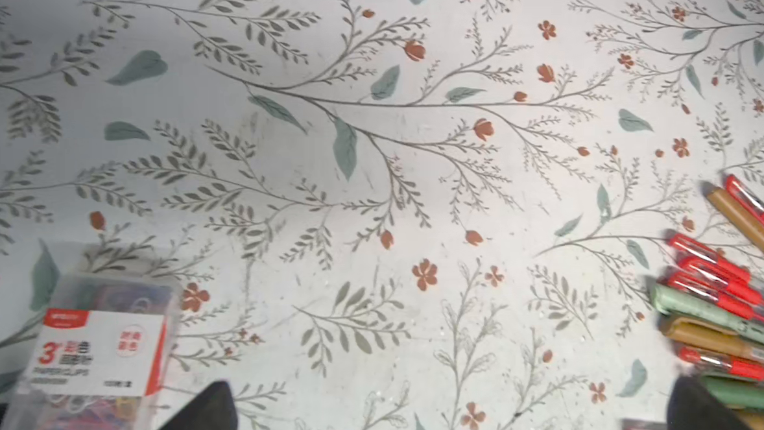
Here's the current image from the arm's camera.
fingertips to the red label at (65, 320) under 5 inches? Write 1 for yes and 0 for no.
0
